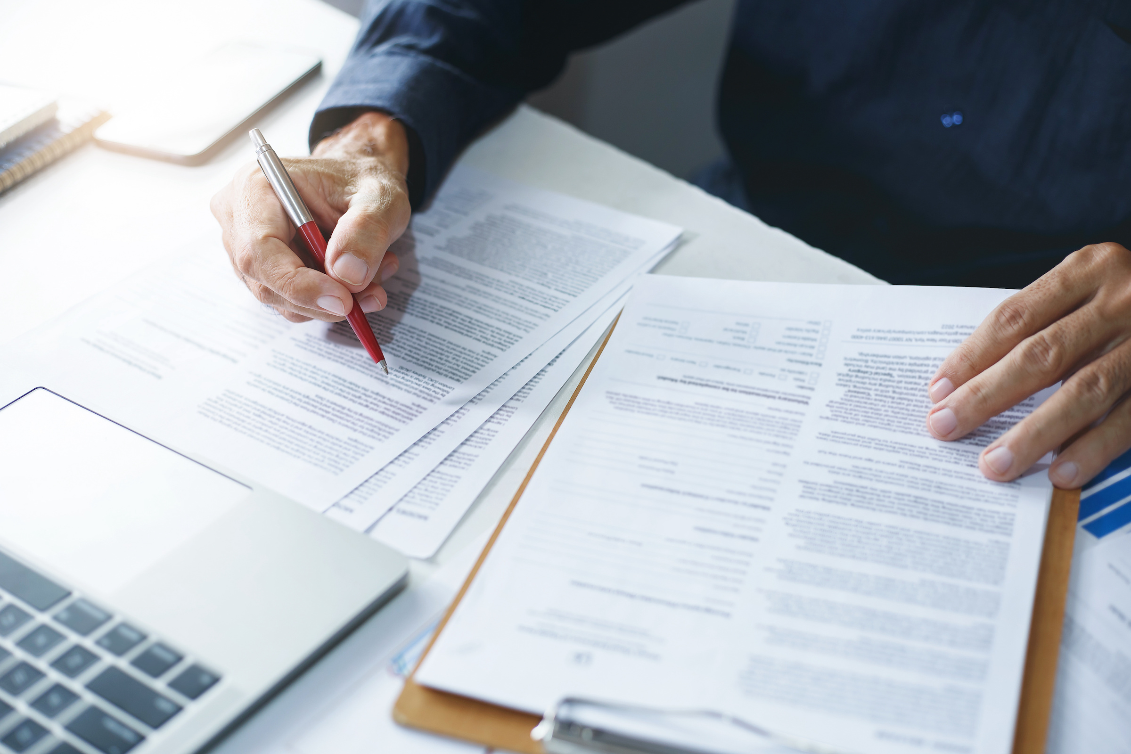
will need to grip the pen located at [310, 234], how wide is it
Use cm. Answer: About 0.8 cm
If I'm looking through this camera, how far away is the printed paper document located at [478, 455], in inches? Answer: About 17.2 in
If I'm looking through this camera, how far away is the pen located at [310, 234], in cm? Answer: About 49.1 cm
